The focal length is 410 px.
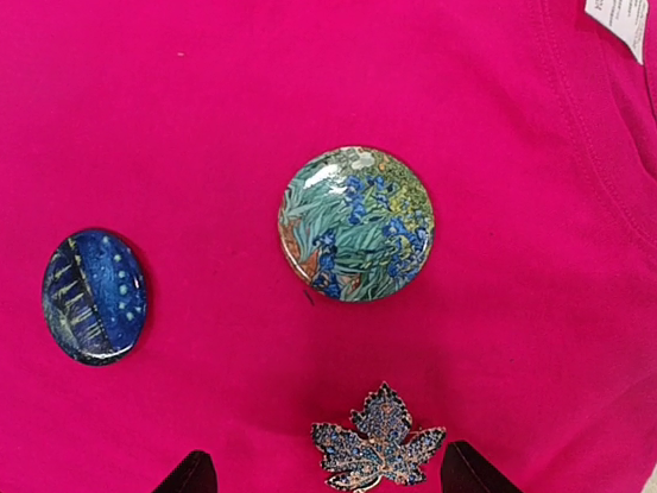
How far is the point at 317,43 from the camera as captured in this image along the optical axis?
4.65 inches

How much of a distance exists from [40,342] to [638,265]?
219 millimetres

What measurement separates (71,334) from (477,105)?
0.155m

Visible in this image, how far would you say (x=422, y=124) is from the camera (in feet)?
0.390

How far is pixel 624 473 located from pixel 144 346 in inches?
7.72

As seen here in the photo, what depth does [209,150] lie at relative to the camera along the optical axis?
0.119m

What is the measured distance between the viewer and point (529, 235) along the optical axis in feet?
0.389

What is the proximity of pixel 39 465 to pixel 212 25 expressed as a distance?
18.4cm

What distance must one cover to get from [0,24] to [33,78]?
1.84 inches

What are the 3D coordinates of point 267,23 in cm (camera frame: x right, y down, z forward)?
(-2.0, -7.4, 11.9)

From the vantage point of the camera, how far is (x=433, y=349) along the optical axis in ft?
0.393

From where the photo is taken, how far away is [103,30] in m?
0.120

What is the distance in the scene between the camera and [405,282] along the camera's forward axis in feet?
0.389

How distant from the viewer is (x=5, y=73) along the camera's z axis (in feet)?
0.399

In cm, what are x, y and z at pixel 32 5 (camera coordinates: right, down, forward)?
(-12.7, -10.6, 12.1)

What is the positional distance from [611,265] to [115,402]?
178mm

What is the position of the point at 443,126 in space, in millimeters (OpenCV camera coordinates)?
(36, -37, 119)

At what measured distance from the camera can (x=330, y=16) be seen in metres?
0.118
